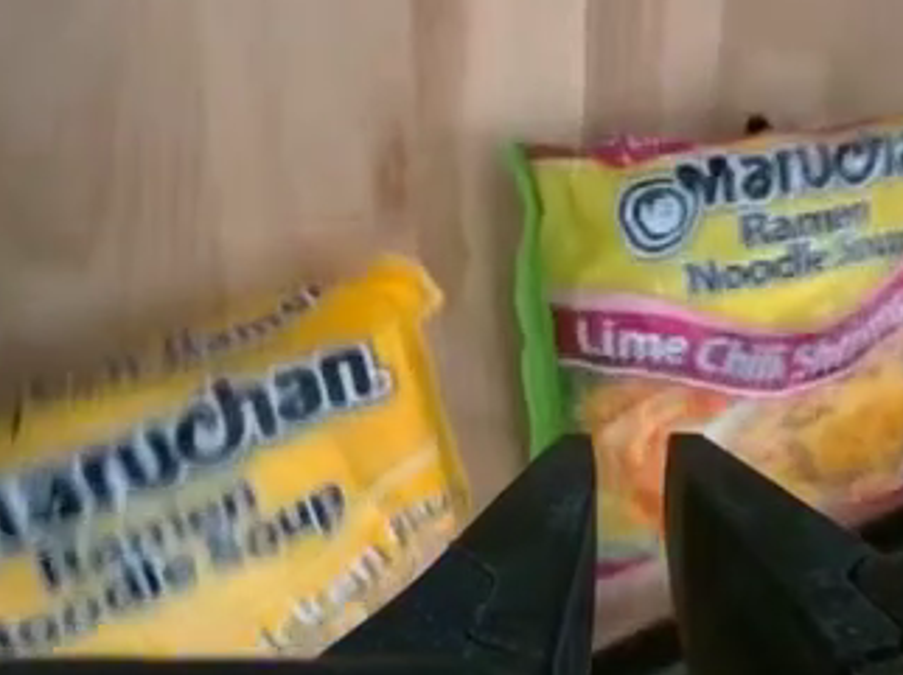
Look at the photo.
Compute the left/right, up/down and forward/back components of the move to the yellow Maruchan packet at [206, 502], in the hand frame. Report lengths in centimetres. Use signs: + is left and down and forward.
=> 7.3, 2.9, 4.6
Am I to the right of the chili shrimp packet at [775, 275], meaning I should slide left? Yes or no?
=> No
Determine the axial distance between the fingertips and the chili shrimp packet at [775, 275]. Report lengths in centimetres.
=> 11.8
